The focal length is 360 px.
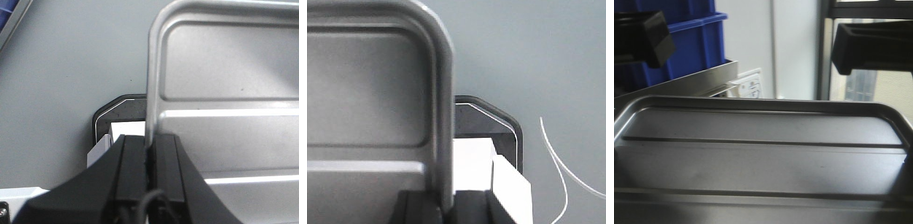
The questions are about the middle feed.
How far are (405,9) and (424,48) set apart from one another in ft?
0.040

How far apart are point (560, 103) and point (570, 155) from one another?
0.215 meters

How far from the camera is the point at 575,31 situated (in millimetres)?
930

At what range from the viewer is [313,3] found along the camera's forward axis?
0.316 feet

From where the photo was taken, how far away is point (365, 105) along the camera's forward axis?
0.112 meters

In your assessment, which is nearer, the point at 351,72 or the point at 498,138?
the point at 351,72

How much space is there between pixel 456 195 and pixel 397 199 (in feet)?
0.072

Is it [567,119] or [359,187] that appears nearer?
[359,187]

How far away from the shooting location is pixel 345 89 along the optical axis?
11.0 centimetres

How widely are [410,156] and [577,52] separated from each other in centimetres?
88.4

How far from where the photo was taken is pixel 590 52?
97.5 cm

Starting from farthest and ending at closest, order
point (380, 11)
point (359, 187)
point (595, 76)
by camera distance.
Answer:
point (595, 76)
point (359, 187)
point (380, 11)

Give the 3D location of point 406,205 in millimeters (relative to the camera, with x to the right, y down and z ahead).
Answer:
(-14, 27, 103)

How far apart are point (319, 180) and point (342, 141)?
0.053 feet

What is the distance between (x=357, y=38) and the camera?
104 mm

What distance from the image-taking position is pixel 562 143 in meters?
1.091

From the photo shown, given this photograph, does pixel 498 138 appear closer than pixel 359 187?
No

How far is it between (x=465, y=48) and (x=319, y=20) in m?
0.897

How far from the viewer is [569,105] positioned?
955 millimetres

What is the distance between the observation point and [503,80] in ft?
3.180

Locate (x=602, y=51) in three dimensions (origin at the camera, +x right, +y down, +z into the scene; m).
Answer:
(0.389, -0.162, 0.993)

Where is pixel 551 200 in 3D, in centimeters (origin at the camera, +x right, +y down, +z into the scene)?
(29.2, 27.5, 112.4)

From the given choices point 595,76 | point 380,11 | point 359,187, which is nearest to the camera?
point 380,11
